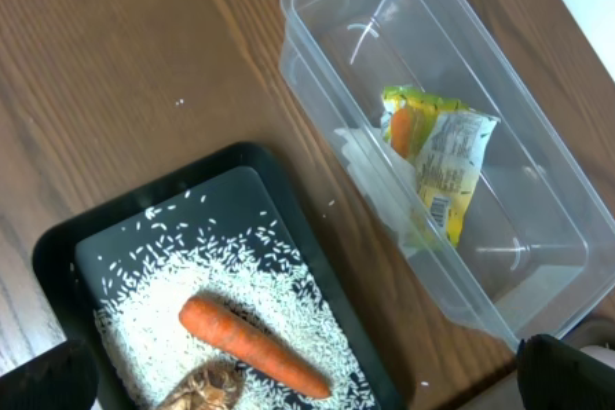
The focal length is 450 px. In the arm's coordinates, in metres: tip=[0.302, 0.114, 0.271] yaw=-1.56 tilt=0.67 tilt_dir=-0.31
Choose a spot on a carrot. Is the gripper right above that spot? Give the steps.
Carrot: pixel (209, 321)
Going straight down, the gripper lands at: (222, 300)
Gap right in the picture ~ -0.010 m
Gap up in the picture ~ -0.014 m
Picture right, in the arm's axes = (cos(yaw), sin(yaw)) = (cos(-1.56), sin(-1.56)) = (0.011, -1.000)
Picture up, in the arm's axes = (-sin(yaw), cos(yaw)) = (1.000, 0.011)
Move = gap right * picture right + gap up * picture up = -0.010 * (0.011, -1.000) + (-0.014) * (1.000, 0.011) = (-0.014, 0.010) m
Goal = tip + move = (0.302, 0.114) + (-0.014, 0.010) = (0.288, 0.124) m
Length of the move = sqrt((-0.014)**2 + 0.010**2) = 0.017 m
Lined up (within 0.02 m)? 0.017 < 0.02, so yes
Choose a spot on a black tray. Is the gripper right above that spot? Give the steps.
Black tray: pixel (72, 297)
Going straight down, the gripper lands at: (222, 300)
Gap right in the picture ~ -0.112 m
Gap up in the picture ~ 0.002 m
Picture right, in the arm's axes = (cos(yaw), sin(yaw)) = (cos(-1.56), sin(-1.56)) = (0.011, -1.000)
Picture up, in the arm's axes = (-sin(yaw), cos(yaw)) = (1.000, 0.011)
Move = gap right * picture right + gap up * picture up = -0.112 * (0.011, -1.000) + 0.002 * (1.000, 0.011) = (0.001, 0.112) m
Goal = tip + move = (0.302, 0.114) + (0.001, 0.112) = (0.303, 0.226) m
Length of the move = sqrt(0.001**2 + 0.112**2) = 0.112 m
Lined up (within 0.02 m)? 0.112 >= 0.02, so no
